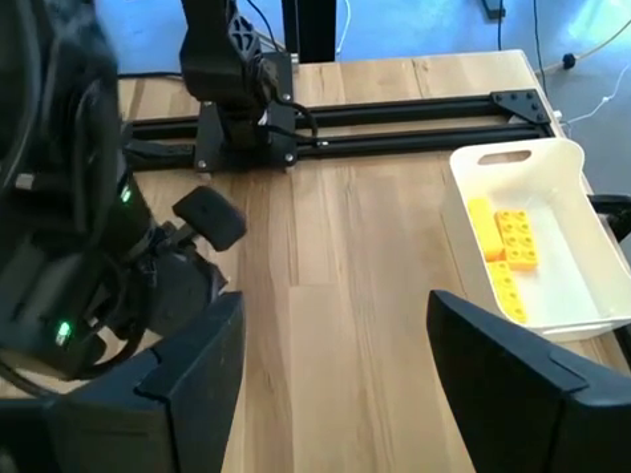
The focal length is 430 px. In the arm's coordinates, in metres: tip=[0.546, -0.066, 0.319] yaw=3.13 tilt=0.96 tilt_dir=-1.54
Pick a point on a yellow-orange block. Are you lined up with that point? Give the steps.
Yellow-orange block: at (494, 249)
Where the gripper would land if lowered vertically: (331, 463)
Error right in the image ≈ 0.172 m
Error up in the image ≈ 0.189 m
Image right, in the arm's axes = (cos(yaw), sin(yaw)) = (cos(3.13), sin(3.13)) = (-1.000, 0.012)
Image up, in the arm's axes = (-sin(yaw), cos(yaw)) = (-0.012, -1.000)
Move = error right × image right + error up × image up = 0.172 × (-1.000, 0.012) + 0.189 × (-0.012, -1.000) = (-0.174, -0.187) m
Goal = tip + move = (0.546, -0.066) + (-0.174, -0.187) = (0.372, -0.253) m
Length of the move = √((-0.174)² + (-0.187)²) = 0.255 m
Lined up (within 0.02 m)? 0.255 ≥ 0.02, so no
